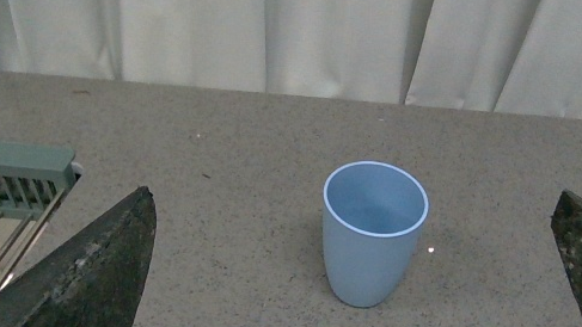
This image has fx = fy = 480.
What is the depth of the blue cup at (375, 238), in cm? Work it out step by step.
Actual span ≈ 11.4 cm
Opposite edges: (375, 162), (375, 303)
Span in pixels = 303 − 162 = 141 px
Depth = focal length × actual span / span in pixels = 480 × 11.4 / 141 = 38.8 cm
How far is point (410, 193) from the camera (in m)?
0.380
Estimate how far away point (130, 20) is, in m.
0.639
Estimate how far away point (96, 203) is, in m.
0.483
